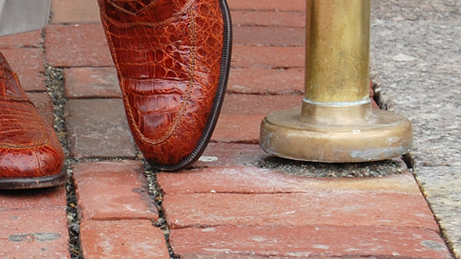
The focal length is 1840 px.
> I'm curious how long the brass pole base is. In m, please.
It's about 0.12 m long.
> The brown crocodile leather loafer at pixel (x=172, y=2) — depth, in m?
Depth: 1.41 m.
